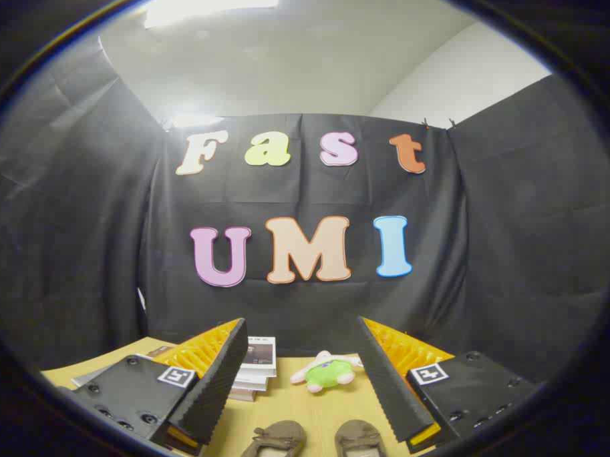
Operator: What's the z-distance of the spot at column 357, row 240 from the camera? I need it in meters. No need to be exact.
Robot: Estimated at 1.01 meters.
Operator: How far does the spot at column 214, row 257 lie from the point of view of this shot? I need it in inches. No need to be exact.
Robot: Roughly 40 inches.
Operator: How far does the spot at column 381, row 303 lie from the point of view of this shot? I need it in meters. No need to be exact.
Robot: That's 0.93 meters.
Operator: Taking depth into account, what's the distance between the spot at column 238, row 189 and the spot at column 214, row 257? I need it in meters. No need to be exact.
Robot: It's about 0.41 meters.
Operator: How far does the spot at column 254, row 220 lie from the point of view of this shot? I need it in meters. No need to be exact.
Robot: Around 1.04 meters.
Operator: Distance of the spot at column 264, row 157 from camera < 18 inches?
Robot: Nope.
